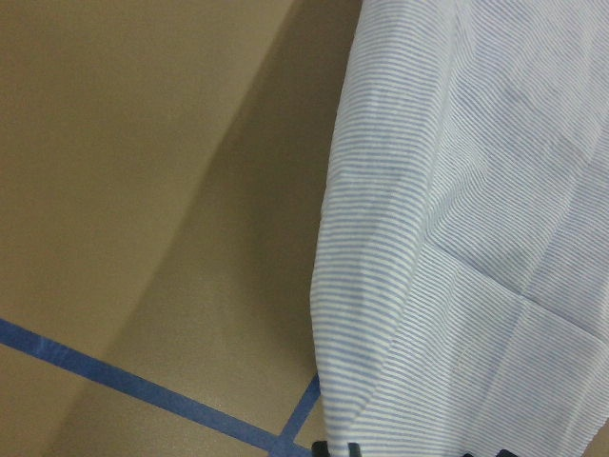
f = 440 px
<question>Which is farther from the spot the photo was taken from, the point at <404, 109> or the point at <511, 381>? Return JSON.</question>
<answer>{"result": "point at <511, 381>"}</answer>
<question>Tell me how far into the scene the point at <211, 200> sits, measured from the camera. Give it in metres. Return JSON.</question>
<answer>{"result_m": 0.215}</answer>
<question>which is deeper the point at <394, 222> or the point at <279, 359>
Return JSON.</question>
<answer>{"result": "point at <279, 359>"}</answer>
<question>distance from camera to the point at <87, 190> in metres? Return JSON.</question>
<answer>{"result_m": 0.197}</answer>
